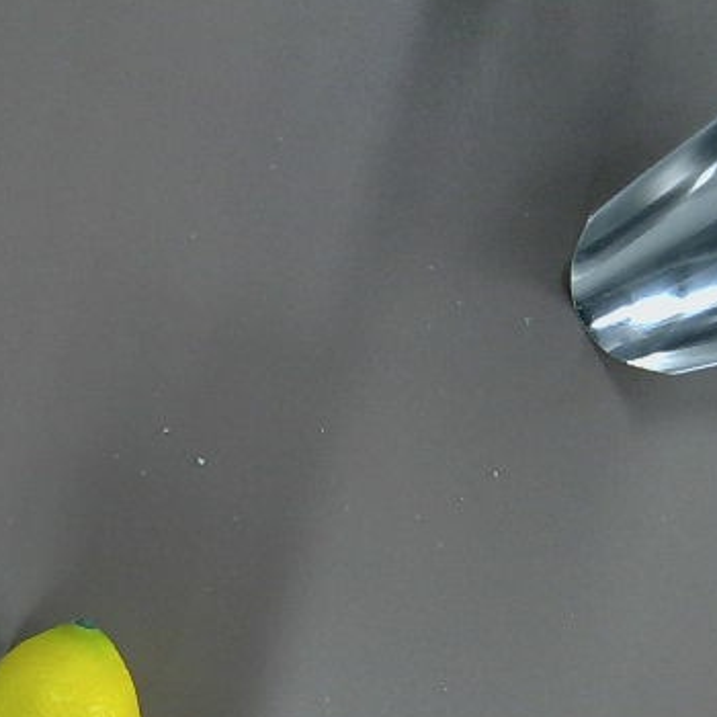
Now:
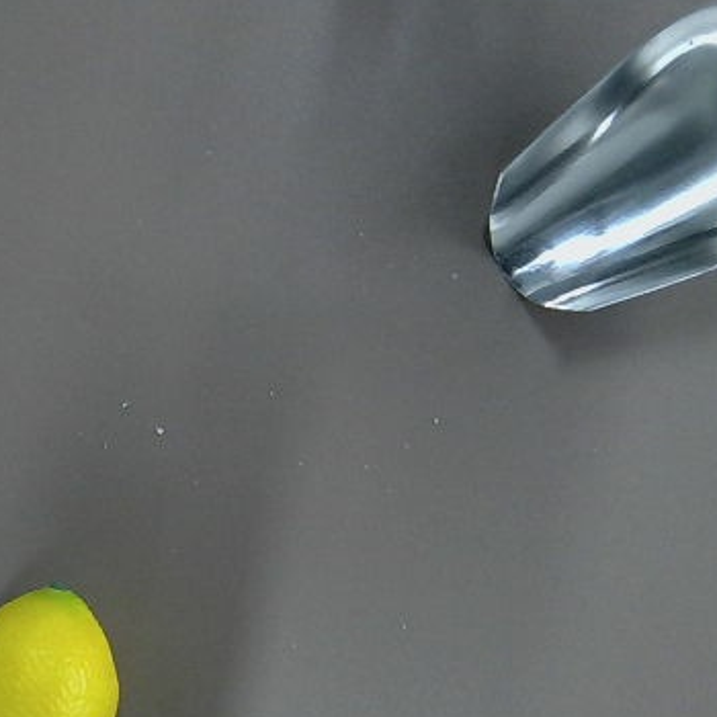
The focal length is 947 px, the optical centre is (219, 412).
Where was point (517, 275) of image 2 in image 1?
[595, 328]
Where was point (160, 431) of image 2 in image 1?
[201, 460]
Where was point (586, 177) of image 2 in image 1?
[680, 229]
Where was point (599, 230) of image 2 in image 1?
[686, 290]
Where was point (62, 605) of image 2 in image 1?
[88, 646]
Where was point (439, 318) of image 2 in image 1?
[507, 365]
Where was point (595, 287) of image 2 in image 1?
[677, 350]
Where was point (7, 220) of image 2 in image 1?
[53, 224]
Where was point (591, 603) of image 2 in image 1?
[645, 681]
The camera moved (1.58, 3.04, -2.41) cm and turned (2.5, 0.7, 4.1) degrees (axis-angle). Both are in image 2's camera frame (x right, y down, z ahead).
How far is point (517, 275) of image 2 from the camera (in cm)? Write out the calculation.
In image 1: (595, 328)
Lens distortion: small
Without the rotation = (595, 328) rotated by (-2.5, -0.7, -4.1) degrees = (575, 344)
Shift in y = 344 - 275 = 69 px
Pixels from centre = 344 - 412 = -68 px
Depth = (focal length * move down - pixels from centre * move ahead) / shift = (947 * 3.04 - (-68) * (-2.41)) / 69 = (2878.88 - 163.88) / 69 = 2715 / 69 = 39.3 cm
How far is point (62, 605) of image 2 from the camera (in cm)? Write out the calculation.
In image 1: (88, 646)
Lens distortion: small
Without the rotation = (88, 646) rotated by (-2.5, -0.7, -4.1) degrees = (93, 700)
Shift in y = 700 - 605 = 95 px
Pixels from centre = 700 - 412 = 288 px
Depth = (focal length * move down - pixels from centre * move ahead) / shift = (947 * 3.04 - 288 * (-2.41)) / 95 = (2878.88 - (-694.08)) / 95 = 3572.96 / 95 = 37.6 cm
